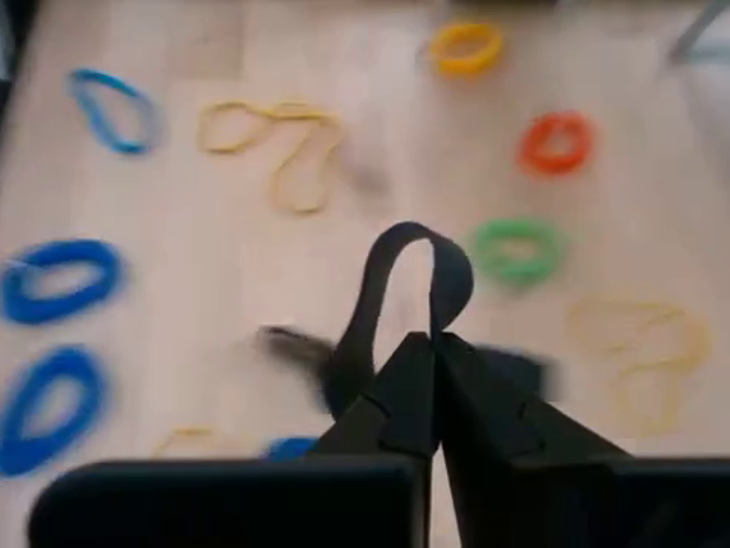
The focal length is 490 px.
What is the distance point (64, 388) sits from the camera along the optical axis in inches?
9.73

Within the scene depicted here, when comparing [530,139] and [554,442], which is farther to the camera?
[530,139]

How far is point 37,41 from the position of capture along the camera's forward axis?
0.343 meters

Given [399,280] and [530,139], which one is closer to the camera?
[399,280]

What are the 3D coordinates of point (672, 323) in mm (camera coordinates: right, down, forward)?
(184, 30, 285)

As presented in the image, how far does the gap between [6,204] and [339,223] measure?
7.43 inches

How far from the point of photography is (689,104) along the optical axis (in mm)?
365

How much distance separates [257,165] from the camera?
0.312 m

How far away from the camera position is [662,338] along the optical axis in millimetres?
281

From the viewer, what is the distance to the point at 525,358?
0.269 meters

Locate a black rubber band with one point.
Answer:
(400, 274)

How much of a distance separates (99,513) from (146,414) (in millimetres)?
232

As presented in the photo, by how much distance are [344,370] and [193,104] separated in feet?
0.666

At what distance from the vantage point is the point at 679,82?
374mm

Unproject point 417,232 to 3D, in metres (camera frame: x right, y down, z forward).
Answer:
(0.032, -0.025, 0.300)

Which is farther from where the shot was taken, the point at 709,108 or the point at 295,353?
the point at 709,108

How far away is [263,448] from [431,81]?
26.7cm

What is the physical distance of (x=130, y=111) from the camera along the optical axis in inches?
12.72
